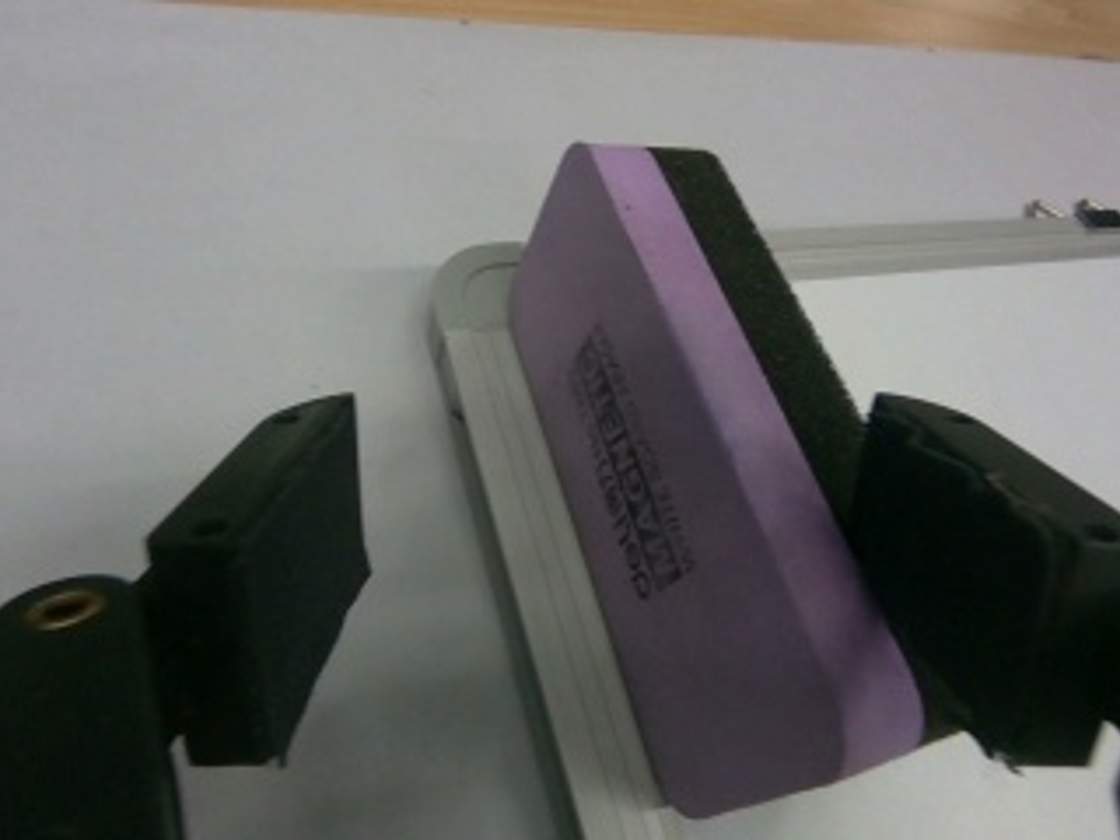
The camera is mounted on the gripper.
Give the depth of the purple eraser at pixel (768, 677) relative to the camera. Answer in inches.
3.9 in
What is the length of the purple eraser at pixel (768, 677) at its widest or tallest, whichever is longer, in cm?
10.1 cm
